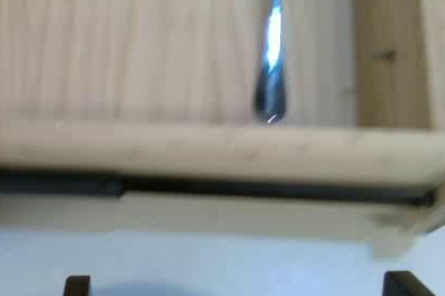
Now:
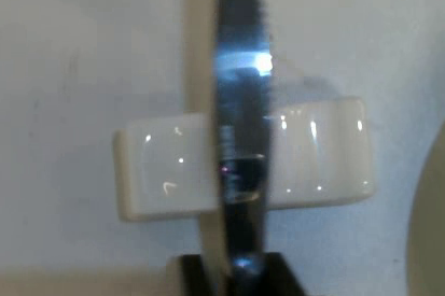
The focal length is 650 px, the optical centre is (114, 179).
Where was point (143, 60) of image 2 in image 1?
out of view
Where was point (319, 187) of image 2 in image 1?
out of view
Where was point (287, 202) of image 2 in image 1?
out of view
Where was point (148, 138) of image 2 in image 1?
out of view
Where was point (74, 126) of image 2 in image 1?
out of view
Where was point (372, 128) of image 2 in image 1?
out of view
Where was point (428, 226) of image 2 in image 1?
out of view
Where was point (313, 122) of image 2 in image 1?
out of view
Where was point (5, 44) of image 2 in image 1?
out of view
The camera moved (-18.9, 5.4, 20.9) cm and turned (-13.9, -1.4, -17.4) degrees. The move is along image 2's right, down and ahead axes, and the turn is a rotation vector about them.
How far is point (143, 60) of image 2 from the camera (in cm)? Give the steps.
In image 1: out of view, so can't triangulate
Depth by eye ≈ 21.8 cm
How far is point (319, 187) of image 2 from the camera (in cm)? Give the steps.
In image 1: out of view, so can't triangulate
Depth by eye ≈ 19.5 cm
